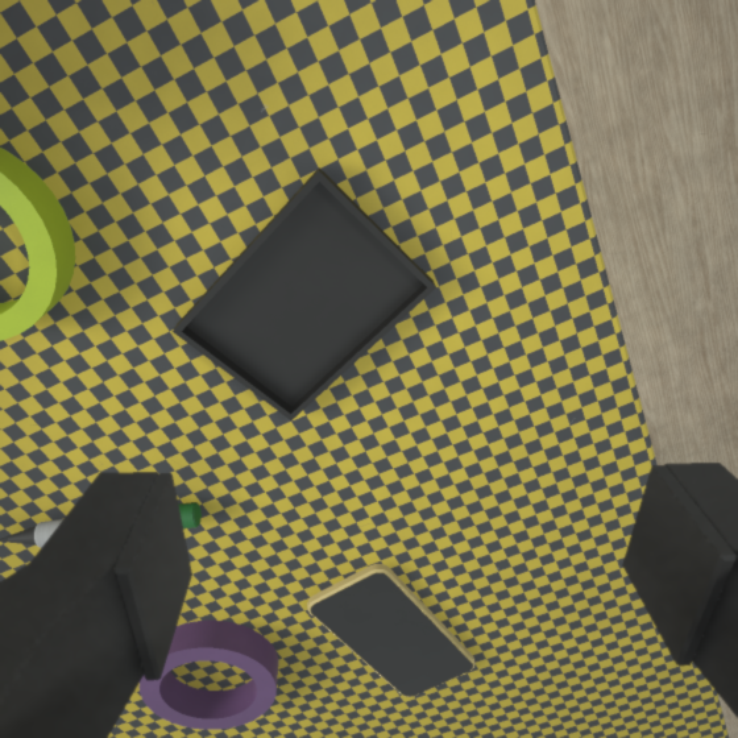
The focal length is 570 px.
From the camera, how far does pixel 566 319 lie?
1.121ft

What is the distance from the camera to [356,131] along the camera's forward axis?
0.934ft

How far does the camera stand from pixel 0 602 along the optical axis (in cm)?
6.8

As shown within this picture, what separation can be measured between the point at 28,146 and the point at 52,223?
0.126 ft

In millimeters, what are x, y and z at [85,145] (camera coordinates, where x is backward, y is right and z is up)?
(-281, -140, 110)

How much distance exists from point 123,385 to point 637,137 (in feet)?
3.459

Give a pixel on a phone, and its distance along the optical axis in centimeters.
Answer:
(392, 630), 45.6 centimeters

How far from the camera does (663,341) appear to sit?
49.91 inches

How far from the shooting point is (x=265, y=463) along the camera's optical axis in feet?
1.246

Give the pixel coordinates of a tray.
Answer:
[305,298]

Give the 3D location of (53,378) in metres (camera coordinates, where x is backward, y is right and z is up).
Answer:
(-0.341, -0.188, -0.006)

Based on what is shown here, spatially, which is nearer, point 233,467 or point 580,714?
point 233,467

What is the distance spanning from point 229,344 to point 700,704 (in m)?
0.561

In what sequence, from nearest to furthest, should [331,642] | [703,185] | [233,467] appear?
[233,467] < [331,642] < [703,185]

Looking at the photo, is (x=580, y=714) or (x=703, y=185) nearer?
(x=580, y=714)

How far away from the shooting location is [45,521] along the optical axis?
39.2 cm

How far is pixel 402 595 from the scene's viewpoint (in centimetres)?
43.7

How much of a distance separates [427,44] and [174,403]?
0.800 feet

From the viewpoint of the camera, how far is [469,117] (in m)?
0.285
